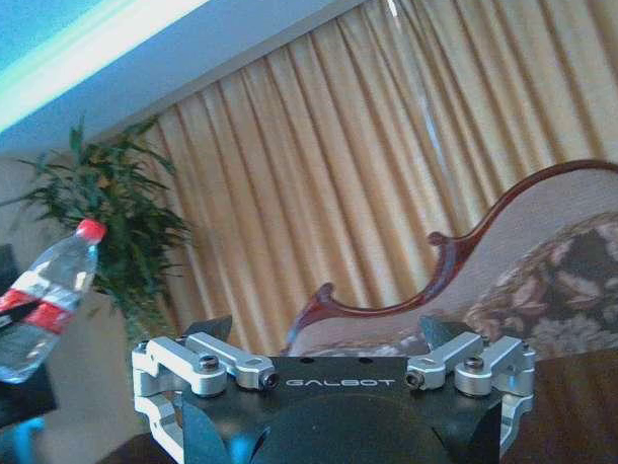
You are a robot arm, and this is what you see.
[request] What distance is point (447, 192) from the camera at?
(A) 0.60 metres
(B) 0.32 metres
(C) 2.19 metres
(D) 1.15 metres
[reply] C
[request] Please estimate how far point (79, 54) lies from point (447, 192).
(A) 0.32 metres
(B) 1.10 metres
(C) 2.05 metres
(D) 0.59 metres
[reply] C
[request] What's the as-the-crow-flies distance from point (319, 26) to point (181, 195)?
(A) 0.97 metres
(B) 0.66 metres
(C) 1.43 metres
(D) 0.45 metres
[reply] C
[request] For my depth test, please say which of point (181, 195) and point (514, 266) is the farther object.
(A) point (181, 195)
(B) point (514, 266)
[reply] A
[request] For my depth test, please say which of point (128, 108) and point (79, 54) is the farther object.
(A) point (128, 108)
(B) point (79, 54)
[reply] A
